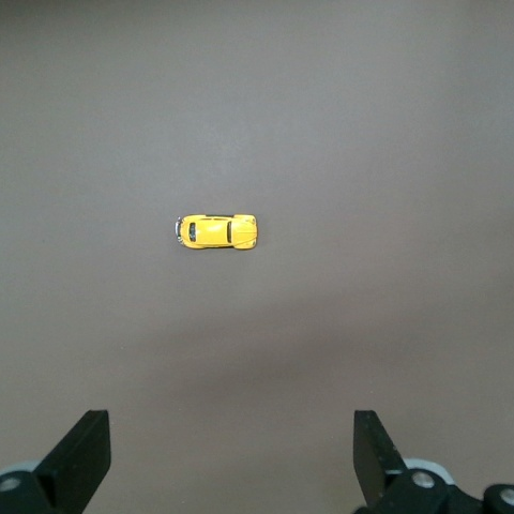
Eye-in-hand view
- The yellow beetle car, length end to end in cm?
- approximately 12 centimetres
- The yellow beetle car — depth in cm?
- approximately 57 centimetres
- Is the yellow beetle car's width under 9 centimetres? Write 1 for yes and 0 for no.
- 1
